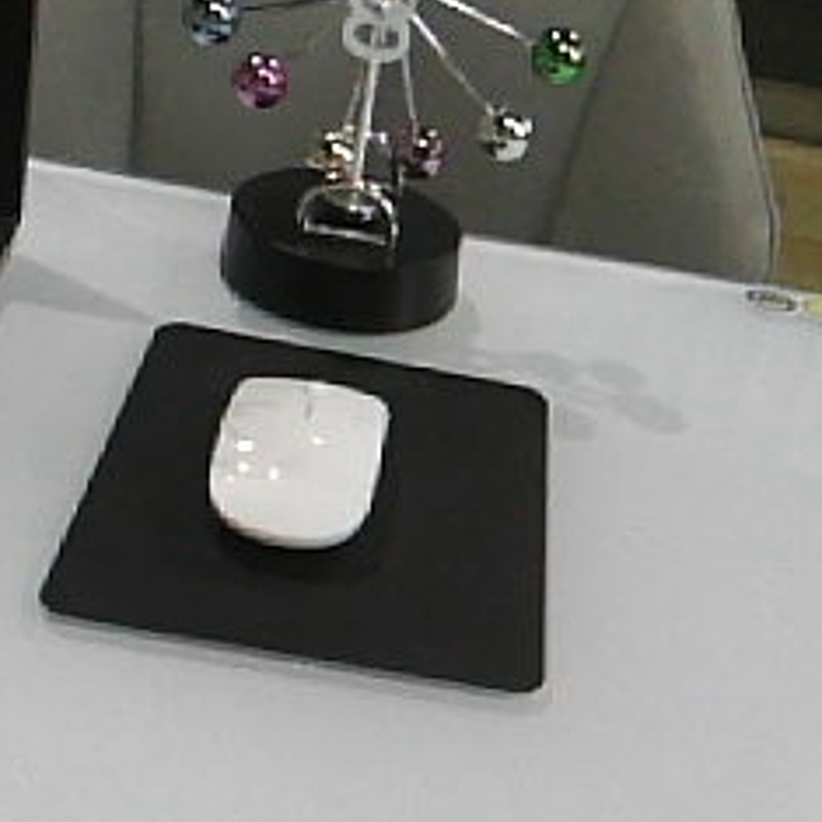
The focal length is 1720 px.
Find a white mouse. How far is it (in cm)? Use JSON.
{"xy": [292, 456], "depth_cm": 59.9}
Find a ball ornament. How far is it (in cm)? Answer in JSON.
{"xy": [383, 43], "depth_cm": 69.1}
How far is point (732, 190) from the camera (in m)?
0.890
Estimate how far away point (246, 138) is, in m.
0.987
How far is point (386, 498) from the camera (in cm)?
63.2
